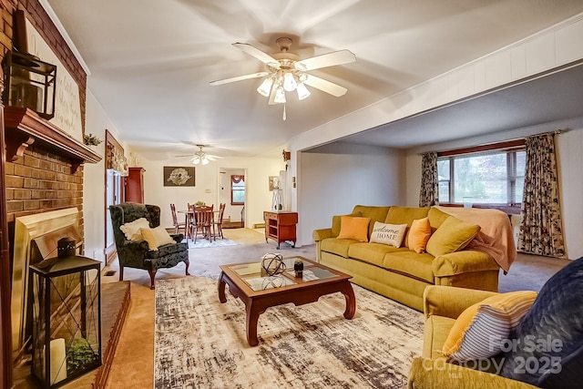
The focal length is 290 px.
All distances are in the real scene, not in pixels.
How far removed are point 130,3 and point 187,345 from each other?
238cm

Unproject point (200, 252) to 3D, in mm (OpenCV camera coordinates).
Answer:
(-1759, 1131, 5539)

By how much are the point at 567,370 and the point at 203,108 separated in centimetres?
421

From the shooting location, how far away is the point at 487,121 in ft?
15.5

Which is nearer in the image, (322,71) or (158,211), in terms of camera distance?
(322,71)

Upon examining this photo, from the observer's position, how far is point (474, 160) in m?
6.20

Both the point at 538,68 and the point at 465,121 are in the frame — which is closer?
the point at 538,68

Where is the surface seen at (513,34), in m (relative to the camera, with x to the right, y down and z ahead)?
(1.70, -1.23, 2.18)

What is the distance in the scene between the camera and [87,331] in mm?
1895

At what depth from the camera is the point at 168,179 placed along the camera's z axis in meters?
8.92

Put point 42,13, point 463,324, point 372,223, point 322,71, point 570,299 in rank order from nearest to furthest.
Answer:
1. point 570,299
2. point 463,324
3. point 42,13
4. point 322,71
5. point 372,223

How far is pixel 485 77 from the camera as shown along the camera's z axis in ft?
8.36

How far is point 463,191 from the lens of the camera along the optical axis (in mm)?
6438

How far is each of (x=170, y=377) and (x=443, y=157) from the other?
22.5 ft

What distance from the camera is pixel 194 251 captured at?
5.62m

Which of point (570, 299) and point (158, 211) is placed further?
point (158, 211)

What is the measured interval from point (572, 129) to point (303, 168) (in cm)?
461

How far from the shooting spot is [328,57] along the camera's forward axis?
2.10 metres

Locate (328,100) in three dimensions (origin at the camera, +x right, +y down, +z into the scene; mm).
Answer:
(487, -1240, 3771)

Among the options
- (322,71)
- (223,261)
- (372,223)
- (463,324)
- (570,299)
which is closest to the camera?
(570,299)

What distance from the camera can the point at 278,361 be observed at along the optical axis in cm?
193

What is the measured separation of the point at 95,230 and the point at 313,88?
11.1ft

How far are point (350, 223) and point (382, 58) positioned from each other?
7.21 feet
